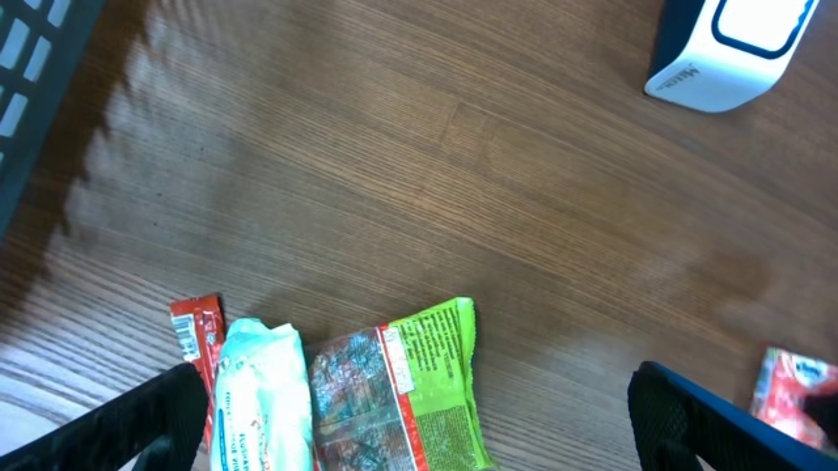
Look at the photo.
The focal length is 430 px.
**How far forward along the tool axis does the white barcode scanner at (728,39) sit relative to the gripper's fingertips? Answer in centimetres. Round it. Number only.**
28

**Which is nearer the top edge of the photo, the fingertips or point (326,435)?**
the fingertips

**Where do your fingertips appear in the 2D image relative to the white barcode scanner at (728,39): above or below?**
below

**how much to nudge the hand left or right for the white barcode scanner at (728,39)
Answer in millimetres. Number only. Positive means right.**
235

